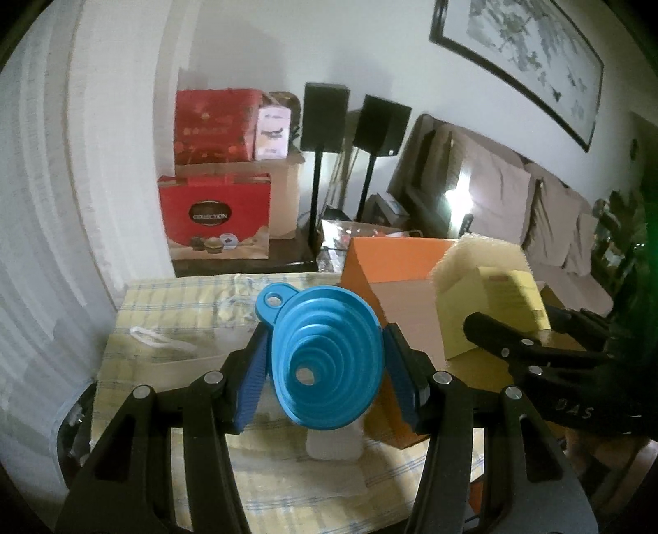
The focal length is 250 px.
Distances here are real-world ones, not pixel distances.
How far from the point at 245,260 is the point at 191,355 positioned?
17.90 inches

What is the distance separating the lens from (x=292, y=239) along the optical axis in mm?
831

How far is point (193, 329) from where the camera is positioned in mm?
315

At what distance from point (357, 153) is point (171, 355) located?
1.028 meters

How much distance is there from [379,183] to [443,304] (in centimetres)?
109.9

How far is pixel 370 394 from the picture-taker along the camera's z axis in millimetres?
107

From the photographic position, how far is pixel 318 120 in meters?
0.679

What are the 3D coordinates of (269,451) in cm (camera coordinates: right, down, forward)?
(-6.1, 19.6, 21.2)

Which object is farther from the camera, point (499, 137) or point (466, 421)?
point (499, 137)

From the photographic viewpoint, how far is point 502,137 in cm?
101.0

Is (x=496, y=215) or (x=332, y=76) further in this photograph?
(x=496, y=215)

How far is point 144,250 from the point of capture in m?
0.426

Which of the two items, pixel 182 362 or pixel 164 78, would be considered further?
pixel 164 78

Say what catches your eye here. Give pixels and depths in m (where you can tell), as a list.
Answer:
- checked tablecloth [173, 295]: 0.352 m
- table stand red gift boxes [216, 213]: 0.602 m
- white curtain [49, 206]
- sofa [513, 196]: 0.927 m
- white cord [156, 336]
- sponge [480, 267]: 0.141 m

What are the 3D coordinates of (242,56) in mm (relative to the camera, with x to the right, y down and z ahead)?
(-325, -801, 689)

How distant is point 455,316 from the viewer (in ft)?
0.486

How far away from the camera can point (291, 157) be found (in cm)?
70.7

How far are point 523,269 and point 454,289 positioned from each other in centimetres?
6.8
